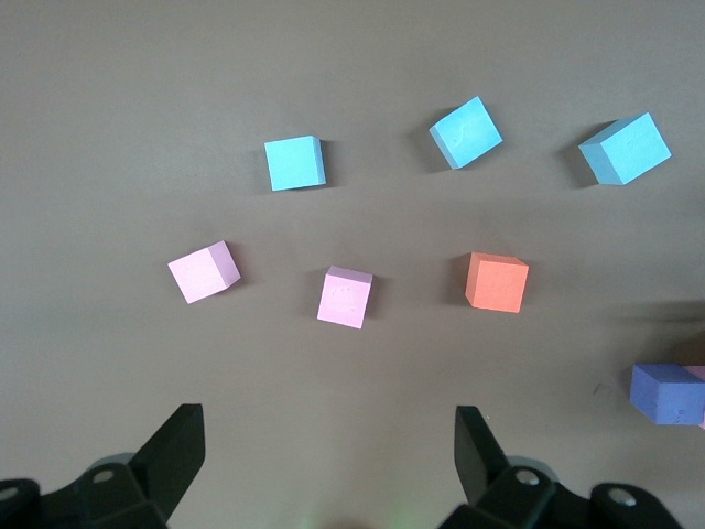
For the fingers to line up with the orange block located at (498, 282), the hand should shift 18.8 cm to the right.
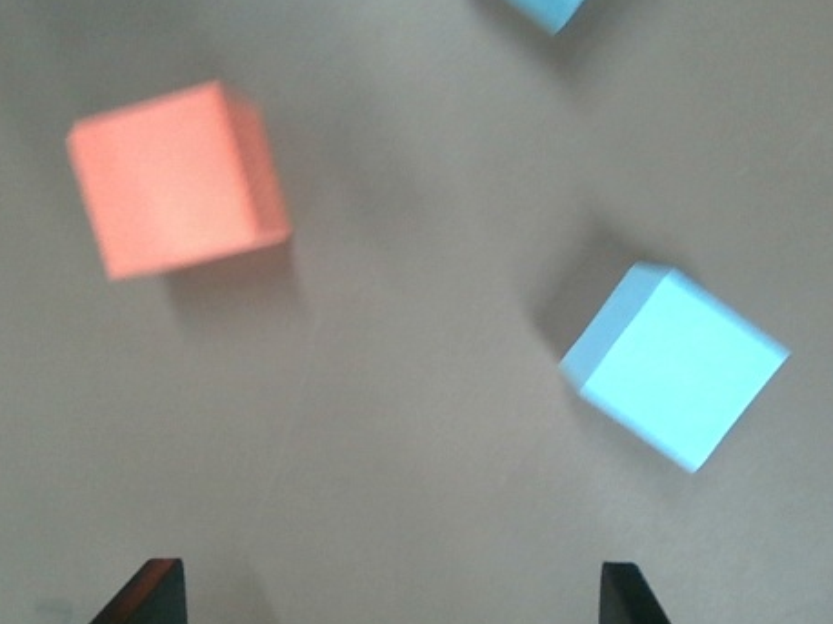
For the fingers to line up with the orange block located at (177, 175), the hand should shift 9.1 cm to the left.
